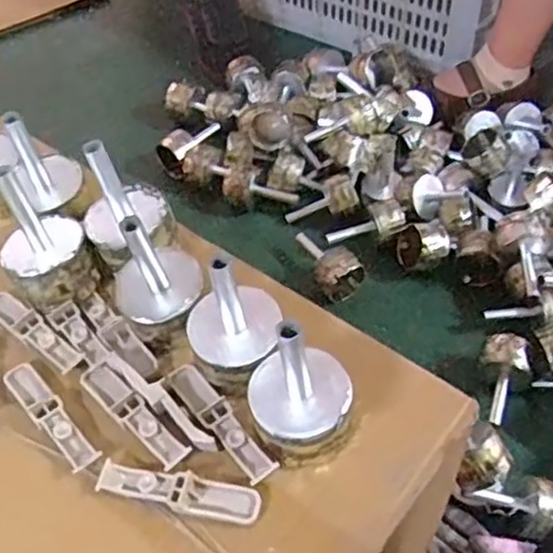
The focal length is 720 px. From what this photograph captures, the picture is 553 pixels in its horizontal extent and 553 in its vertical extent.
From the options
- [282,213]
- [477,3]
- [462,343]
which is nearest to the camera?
[462,343]

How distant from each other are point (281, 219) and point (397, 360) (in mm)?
588

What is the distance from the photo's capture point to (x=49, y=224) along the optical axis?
0.528 meters

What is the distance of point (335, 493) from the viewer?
0.430 meters

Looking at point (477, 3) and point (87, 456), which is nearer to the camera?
point (87, 456)

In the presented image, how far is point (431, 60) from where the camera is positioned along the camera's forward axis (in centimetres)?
127.4

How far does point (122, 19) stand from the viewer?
146.9 centimetres

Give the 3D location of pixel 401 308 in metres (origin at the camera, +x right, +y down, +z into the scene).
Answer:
(0.167, 0.043, 0.955)

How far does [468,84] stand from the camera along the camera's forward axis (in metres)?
1.190

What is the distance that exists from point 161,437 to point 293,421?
0.296 feet

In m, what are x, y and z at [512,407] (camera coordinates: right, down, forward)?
(0.283, 0.157, 0.857)

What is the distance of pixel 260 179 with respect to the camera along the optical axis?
1.059 meters

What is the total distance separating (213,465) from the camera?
1.466 feet

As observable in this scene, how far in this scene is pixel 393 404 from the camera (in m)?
0.462

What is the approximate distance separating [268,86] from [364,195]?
29.6 cm

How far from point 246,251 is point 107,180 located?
55.6 centimetres

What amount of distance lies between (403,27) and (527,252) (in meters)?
0.561

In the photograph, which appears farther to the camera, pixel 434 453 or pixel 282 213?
pixel 282 213

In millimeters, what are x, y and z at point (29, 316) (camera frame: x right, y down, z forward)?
(-180, 29, 522)

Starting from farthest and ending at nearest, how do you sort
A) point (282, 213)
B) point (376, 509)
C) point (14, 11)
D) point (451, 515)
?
point (14, 11) → point (282, 213) → point (451, 515) → point (376, 509)

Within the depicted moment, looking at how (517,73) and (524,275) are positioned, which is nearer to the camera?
(524,275)

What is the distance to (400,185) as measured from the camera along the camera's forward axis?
1.053 m

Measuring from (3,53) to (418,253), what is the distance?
1.002 meters
